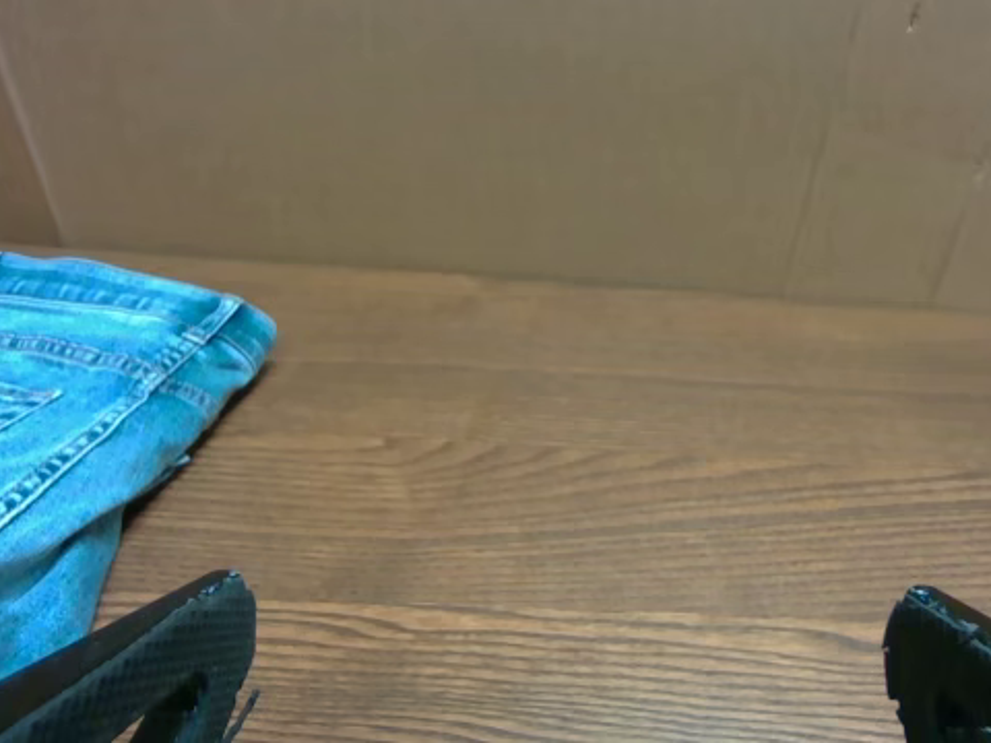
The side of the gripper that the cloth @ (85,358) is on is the left.
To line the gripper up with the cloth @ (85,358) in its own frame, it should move 26.8 cm to the left and 8.0 cm down.
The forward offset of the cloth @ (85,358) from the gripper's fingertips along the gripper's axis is 25.9 cm.
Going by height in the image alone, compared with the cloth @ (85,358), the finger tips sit lower.
